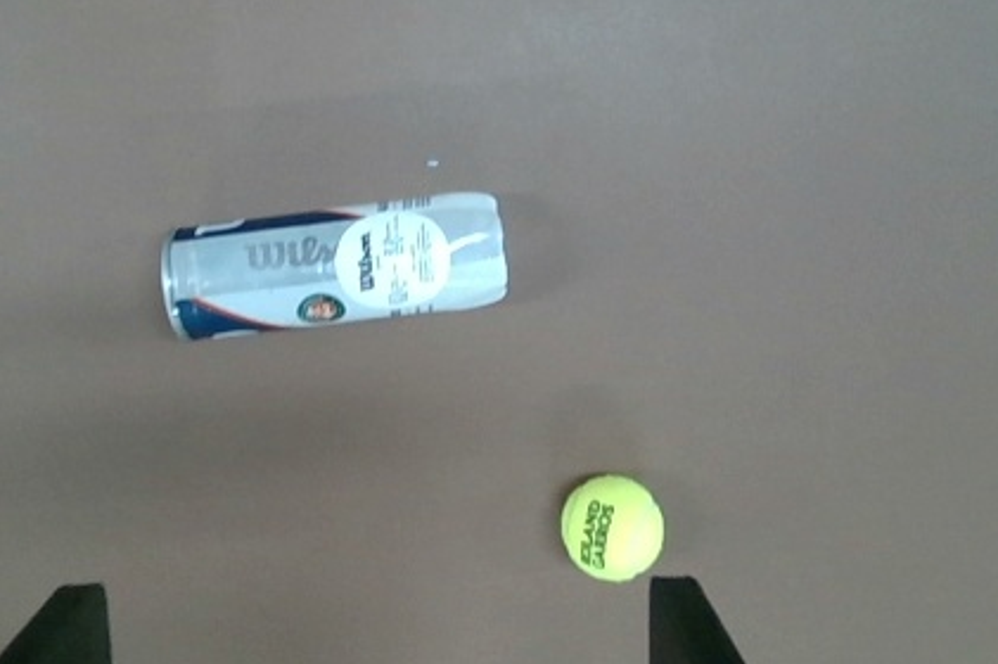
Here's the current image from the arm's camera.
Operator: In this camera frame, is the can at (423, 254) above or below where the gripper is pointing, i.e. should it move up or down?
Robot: up
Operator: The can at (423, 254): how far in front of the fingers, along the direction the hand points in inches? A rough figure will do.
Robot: 16
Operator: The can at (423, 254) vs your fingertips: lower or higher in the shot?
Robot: higher
